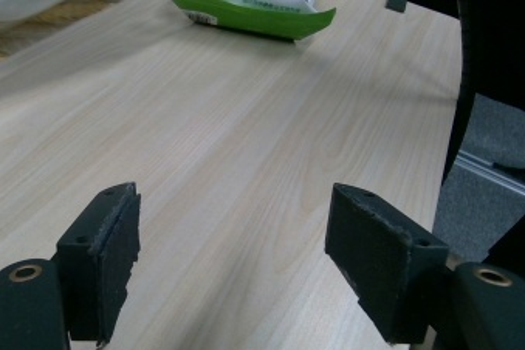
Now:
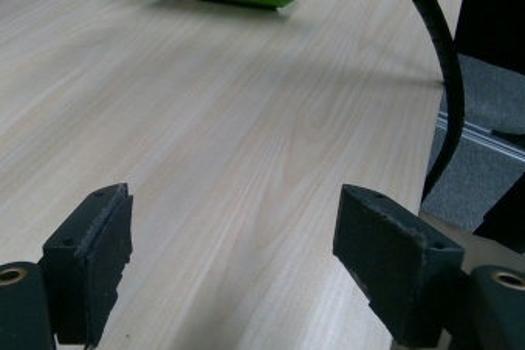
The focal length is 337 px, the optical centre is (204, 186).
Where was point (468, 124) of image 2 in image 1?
[469, 155]
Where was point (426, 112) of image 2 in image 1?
[436, 147]
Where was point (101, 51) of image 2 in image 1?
[127, 74]
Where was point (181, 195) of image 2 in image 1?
[203, 217]
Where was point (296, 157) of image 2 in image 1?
[312, 184]
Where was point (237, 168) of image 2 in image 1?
[256, 192]
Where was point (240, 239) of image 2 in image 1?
[259, 262]
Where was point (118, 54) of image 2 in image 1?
[144, 78]
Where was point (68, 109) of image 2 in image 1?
[96, 128]
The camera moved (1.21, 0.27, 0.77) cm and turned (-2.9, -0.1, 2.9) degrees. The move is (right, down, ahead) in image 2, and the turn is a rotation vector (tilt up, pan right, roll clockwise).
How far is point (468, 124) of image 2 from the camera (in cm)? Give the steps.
Same point in image 1: (469, 155)
Lens distortion: small
With the camera's turn undone = (469, 155) rotated by (2.9, 0.1, -2.9) degrees = (469, 124)
Disparity in x = 469 - 468 = 1 px, too small to triangulate
Depth by eye ≈ 116.9 cm
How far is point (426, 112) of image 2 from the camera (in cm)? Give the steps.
Same point in image 1: (436, 147)
Lens distortion: small
With the camera's turn undone = (436, 147) rotated by (2.9, 0.1, -2.9) degrees = (436, 118)
Disparity in x = 436 - 426 = 10 px
Pixels from centre = 436 - 204 = 232 px
Depth = (focal length * move right - pixels from centre * move ahead) / disparity = (337 * 1.21 - 232 * 0.77) / 10 = (407.77 - 178.64) / 10 = 229.13 / 10 = 22.9 cm
